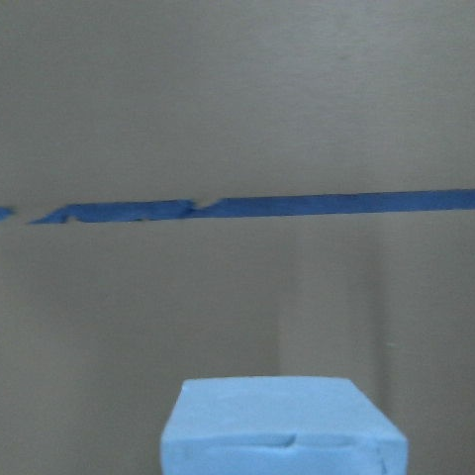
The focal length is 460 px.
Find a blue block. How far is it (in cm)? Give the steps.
Pixel: (262, 425)
Opposite edges: (166, 425), (392, 425)
Size in the image = 392 - 166 = 226 px
Actual size ≈ 6.5 cm
Depth = focal length * actual size / size in the image = 460 * 6.5 / 226 = 13.2 cm
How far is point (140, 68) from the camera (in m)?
0.24
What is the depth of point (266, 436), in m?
0.12
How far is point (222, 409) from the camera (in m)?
0.14
